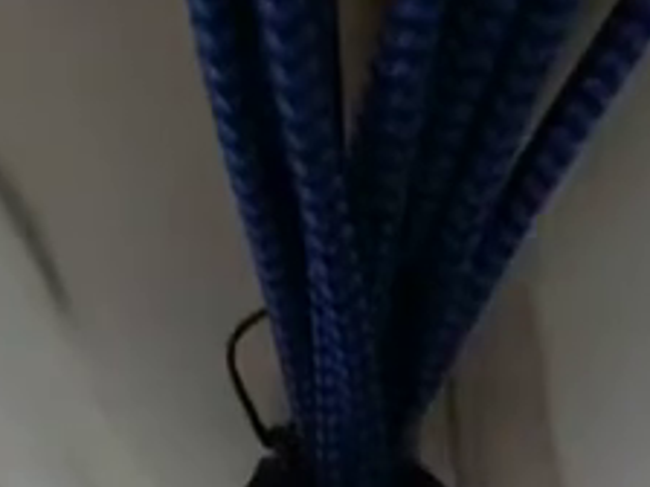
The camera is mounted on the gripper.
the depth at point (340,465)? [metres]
0.092m from the camera.
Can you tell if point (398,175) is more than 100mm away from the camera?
no
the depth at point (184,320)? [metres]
It's about 0.094m away.
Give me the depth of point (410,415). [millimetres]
Roughly 92mm.
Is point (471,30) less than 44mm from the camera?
no
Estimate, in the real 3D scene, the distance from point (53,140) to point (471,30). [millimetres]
It comes to 37mm.
